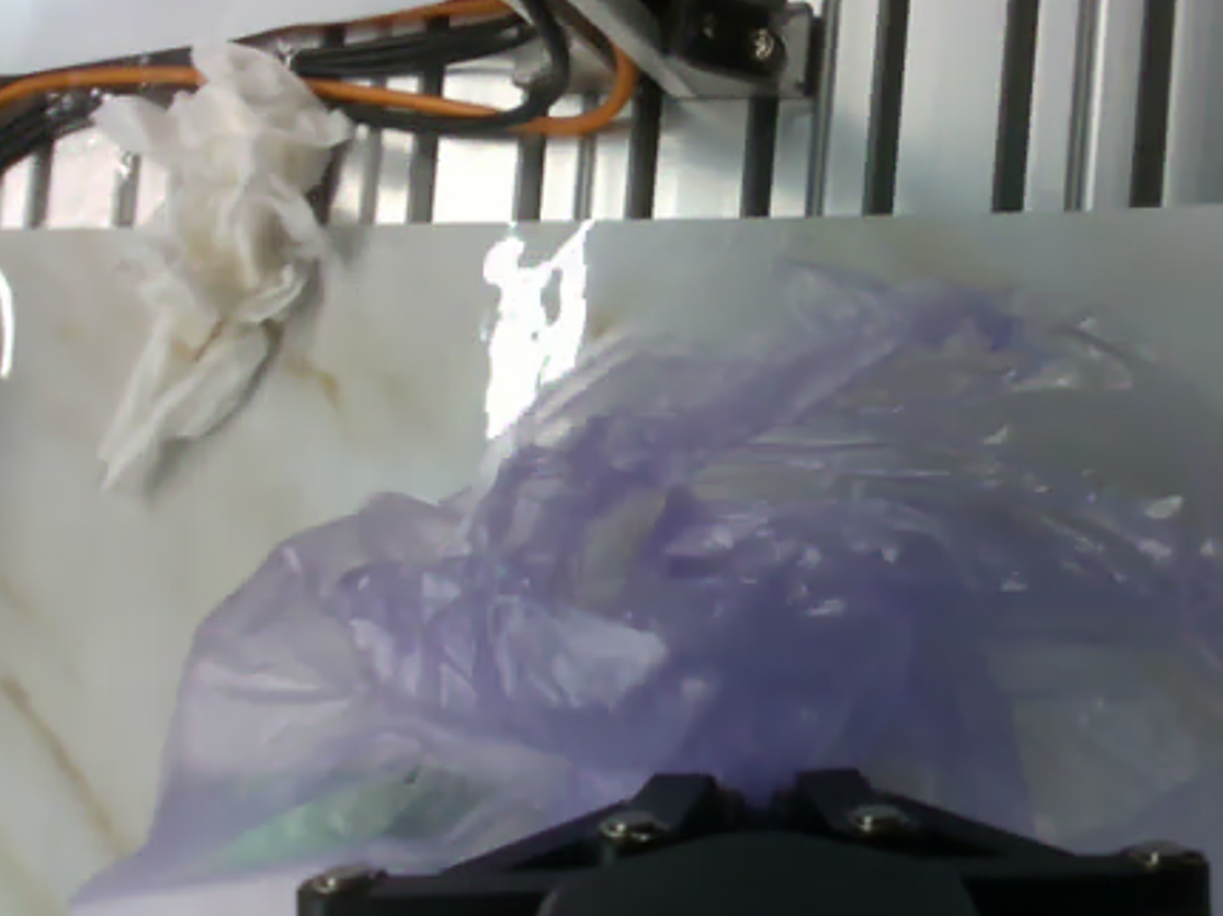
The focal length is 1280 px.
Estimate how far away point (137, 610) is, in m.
0.45
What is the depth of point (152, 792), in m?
0.45
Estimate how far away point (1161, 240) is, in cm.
37.1
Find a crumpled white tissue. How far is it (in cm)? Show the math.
Pixel: (217, 248)
Edges: (220, 46), (226, 419)
Apparent size = sqrt((226 - 220)^2 + (419 - 46)^2) = 373 px
Actual size: about 12.6 cm
Depth = focal length * actual size / apparent size = 1280 * 12.6 / 373 = 43.2 cm
